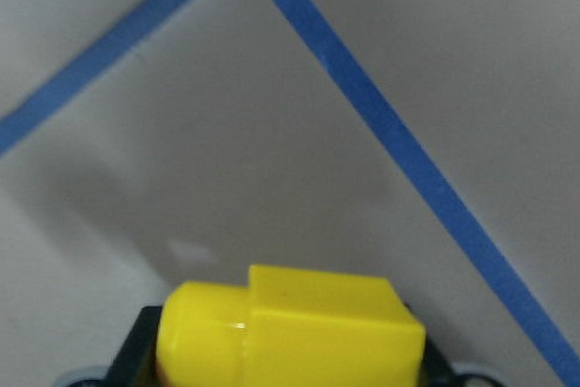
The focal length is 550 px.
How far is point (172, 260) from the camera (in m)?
0.190
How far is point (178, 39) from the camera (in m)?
0.183
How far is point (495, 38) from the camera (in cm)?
18.1
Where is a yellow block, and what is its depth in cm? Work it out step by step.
Location: (304, 340)
Opposite edges: (158, 338), (423, 338)
Size in pixels = 423 - 158 = 265 px
Physical size ≈ 6.0 cm
Distance from the camera = focal length · physical size / size in pixels = 550 · 6.0 / 265 = 12.5 cm
